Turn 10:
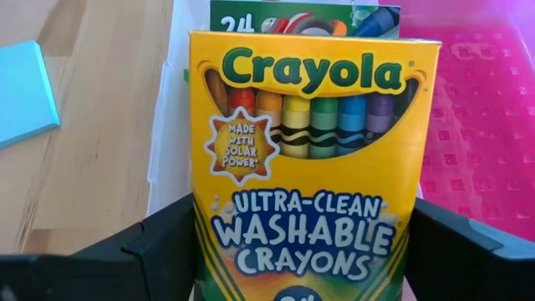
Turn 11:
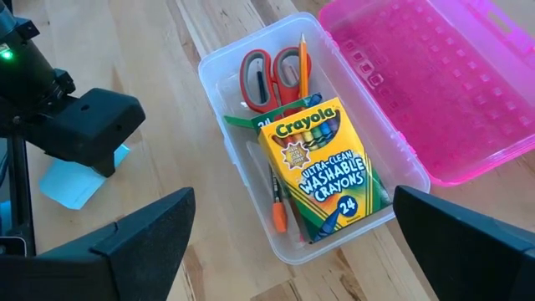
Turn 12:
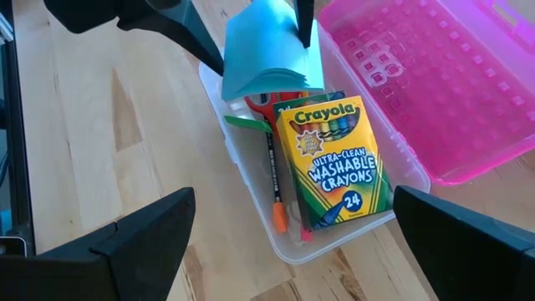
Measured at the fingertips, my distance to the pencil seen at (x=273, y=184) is 147 millimeters.
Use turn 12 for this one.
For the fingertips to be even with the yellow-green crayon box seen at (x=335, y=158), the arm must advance 102 millimeters.
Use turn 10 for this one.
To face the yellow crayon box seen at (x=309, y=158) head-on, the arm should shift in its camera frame up.
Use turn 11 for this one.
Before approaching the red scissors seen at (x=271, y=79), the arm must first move 11 millimeters to the left and 28 millimeters up.
